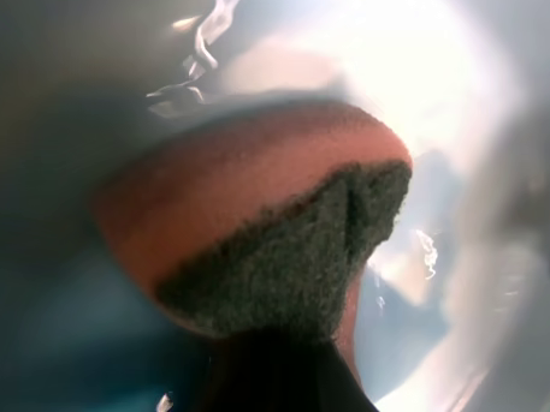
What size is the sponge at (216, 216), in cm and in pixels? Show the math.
Physical size ≈ 6.8 cm
Edge pixels: (94, 212), (392, 224)
Size in pixels = √((392 - 94)² + (224 - 212)²) = 298 px
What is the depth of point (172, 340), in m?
0.085
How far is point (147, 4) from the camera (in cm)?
6.7
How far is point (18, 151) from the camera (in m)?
0.067
